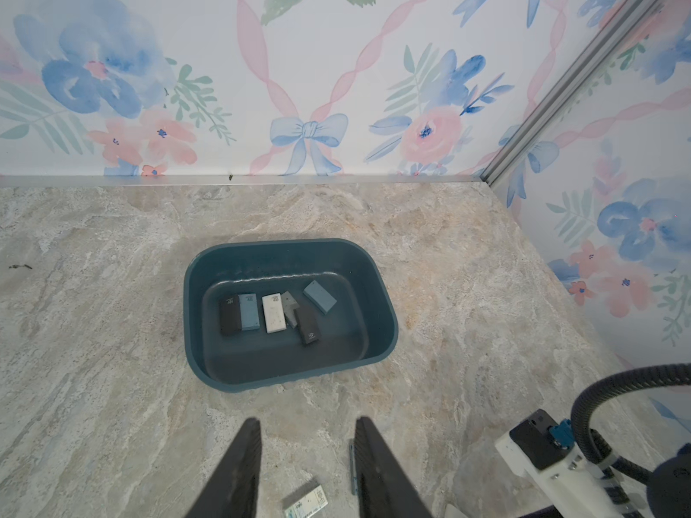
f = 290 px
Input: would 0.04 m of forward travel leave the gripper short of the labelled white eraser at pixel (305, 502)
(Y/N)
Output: Y
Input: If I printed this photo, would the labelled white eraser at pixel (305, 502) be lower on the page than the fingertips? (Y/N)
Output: Y
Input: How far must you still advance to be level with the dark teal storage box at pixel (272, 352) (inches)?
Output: 8.5
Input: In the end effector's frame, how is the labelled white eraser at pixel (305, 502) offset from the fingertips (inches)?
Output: left 0.2, down 9.4, forward 3.7
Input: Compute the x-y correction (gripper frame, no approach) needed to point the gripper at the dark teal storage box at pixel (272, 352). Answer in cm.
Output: left 4.6, down 17.1
